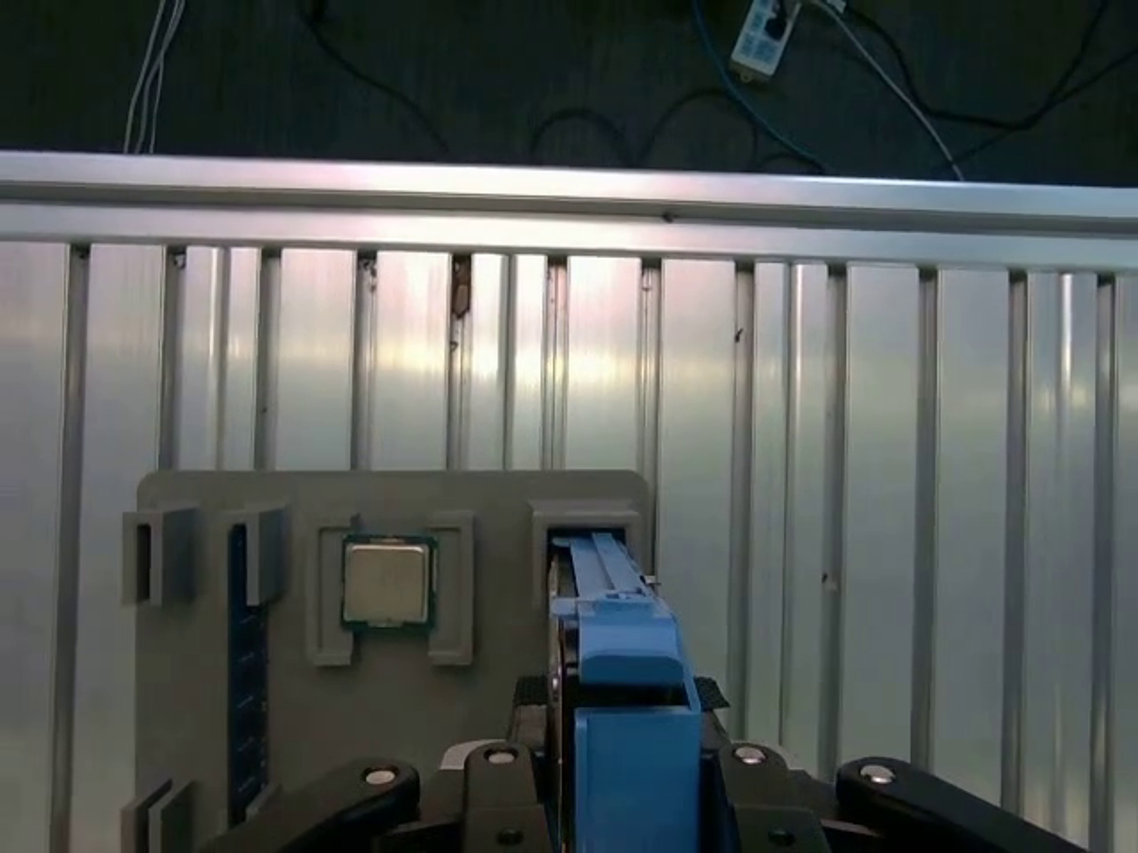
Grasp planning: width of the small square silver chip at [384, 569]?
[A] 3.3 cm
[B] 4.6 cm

[A] 3.3 cm

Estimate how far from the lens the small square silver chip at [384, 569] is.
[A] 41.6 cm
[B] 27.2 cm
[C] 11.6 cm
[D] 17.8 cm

[B] 27.2 cm

